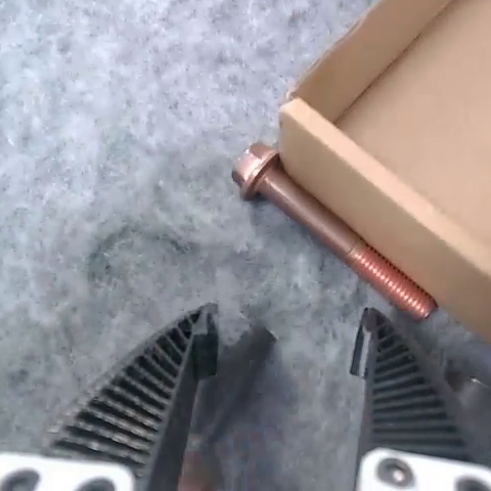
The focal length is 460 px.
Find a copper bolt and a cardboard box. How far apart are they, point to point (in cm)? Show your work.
Copper bolt: pixel (330, 231), depth ≈ 14.6 cm
Cardboard box: pixel (402, 221), depth ≈ 11.8 cm
Offset in the image plane ≈ 1.4 cm
Depth offset = 14.6 - 11.8 = 2.8 cm
Straight-line distance = sqrt(offset in the image plane^2 + depth offset^2) = sqrt(1.4^2 + 2.8^2) = 3.1 cm
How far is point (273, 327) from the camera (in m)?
0.144
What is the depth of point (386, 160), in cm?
16.4
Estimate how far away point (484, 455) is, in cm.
8.1
